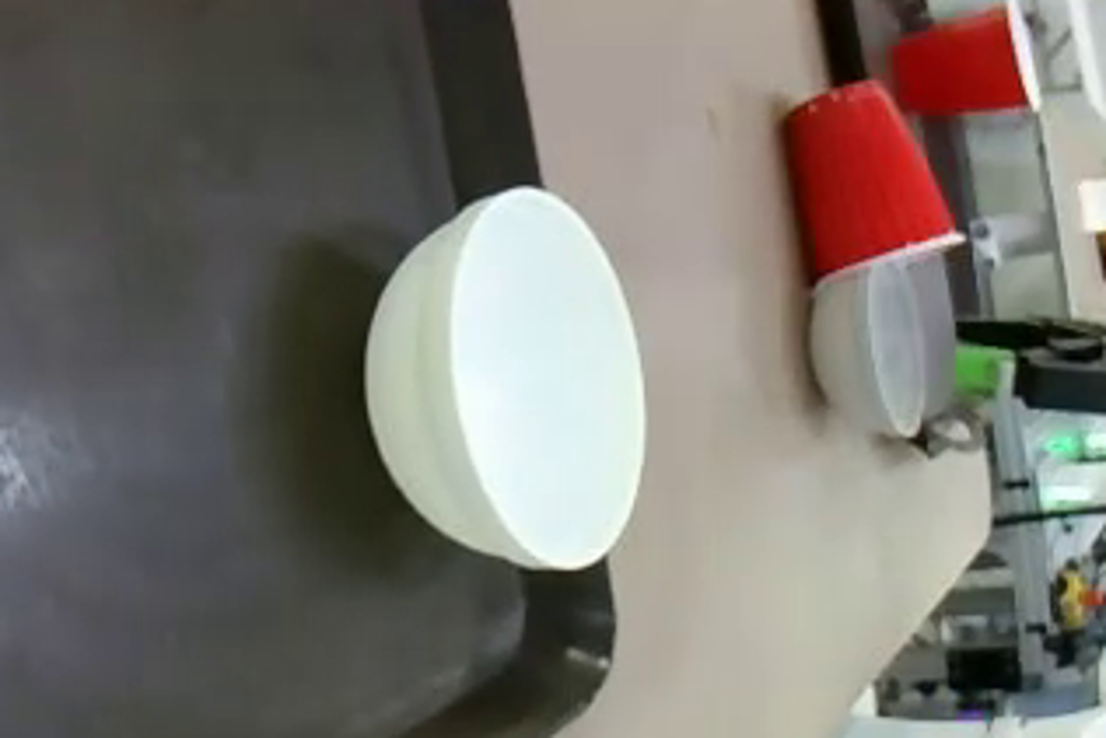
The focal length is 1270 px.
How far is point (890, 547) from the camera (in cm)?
87.8
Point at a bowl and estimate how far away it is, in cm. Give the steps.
Pixel: (502, 351)
Opposite edges: (491, 199), (517, 561)
Apparent span = sqrt((517 - 491)^2 + (561 - 199)^2) = 363 px
Physical span: about 10.0 cm
Depth = focal length * physical span / apparent span = 1270 * 10.0 / 363 = 35.0 cm
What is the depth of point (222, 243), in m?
0.327
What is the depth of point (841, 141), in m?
0.719
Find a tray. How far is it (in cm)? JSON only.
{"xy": [96, 141], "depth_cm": 28.8}
